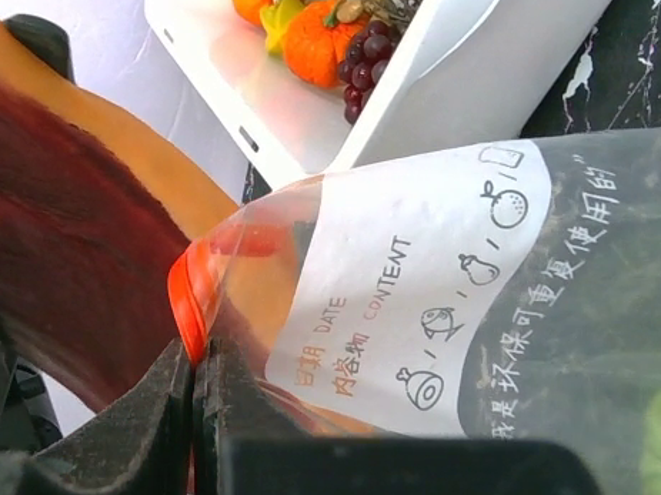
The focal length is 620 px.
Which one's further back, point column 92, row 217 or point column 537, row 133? Point column 537, row 133 is farther.
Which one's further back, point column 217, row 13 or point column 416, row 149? Point column 217, row 13 is farther.
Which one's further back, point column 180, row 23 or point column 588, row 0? Point column 180, row 23 is farther.
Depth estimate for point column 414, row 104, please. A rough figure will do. It's about 354 millimetres away.
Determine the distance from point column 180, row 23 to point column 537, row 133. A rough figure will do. It comes to 341 millimetres.
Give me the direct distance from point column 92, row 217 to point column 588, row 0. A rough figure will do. About 335 millimetres, straight-line.
